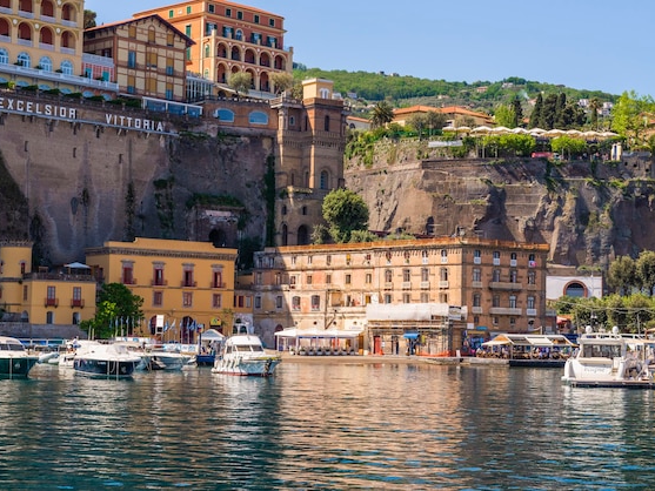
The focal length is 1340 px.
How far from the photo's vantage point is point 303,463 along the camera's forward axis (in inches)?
1579

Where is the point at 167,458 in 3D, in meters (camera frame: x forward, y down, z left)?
(40.55, 6.44, 4.83)

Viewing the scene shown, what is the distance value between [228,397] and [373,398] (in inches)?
273

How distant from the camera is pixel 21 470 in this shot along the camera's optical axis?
124 ft

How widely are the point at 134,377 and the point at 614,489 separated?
4762 centimetres

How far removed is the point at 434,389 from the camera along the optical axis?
71.8 meters

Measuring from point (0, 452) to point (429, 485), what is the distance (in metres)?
13.5

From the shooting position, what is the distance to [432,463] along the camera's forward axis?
132 ft

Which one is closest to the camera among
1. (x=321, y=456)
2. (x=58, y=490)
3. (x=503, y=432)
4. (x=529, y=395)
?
(x=58, y=490)

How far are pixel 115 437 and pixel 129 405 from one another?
1247 cm

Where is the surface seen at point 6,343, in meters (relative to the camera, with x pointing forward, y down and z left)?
(78.00, 5.70, 18.62)

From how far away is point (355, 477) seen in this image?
37494mm

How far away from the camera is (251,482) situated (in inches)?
1447

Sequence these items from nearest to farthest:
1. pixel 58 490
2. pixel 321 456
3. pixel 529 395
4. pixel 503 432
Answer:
1. pixel 58 490
2. pixel 321 456
3. pixel 503 432
4. pixel 529 395

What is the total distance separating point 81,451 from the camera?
41.7 metres

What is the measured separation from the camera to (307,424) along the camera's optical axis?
5067 cm

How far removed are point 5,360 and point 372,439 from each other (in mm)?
34884

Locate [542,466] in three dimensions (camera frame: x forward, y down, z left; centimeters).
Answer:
(4022, 666, -646)

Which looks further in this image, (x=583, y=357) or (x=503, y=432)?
(x=583, y=357)

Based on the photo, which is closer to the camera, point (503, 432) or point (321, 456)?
point (321, 456)

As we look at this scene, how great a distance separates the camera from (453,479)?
37.4 metres

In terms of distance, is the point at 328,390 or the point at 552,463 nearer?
the point at 552,463

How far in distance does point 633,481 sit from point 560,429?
1285 cm
